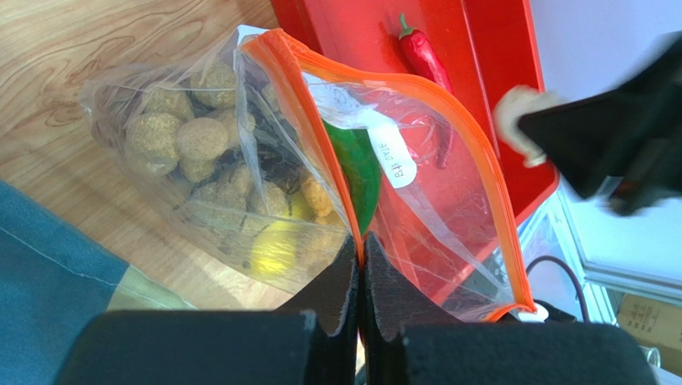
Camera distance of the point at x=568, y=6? 46.6 cm
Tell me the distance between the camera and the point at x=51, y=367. 17.2 cm
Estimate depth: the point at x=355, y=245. 12.5 cm
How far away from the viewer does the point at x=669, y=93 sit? 17.0 cm
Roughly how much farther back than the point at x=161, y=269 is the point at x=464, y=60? 17.5 cm
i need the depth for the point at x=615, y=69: 47.4 cm
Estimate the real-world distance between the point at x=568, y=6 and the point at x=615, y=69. 9.9 cm
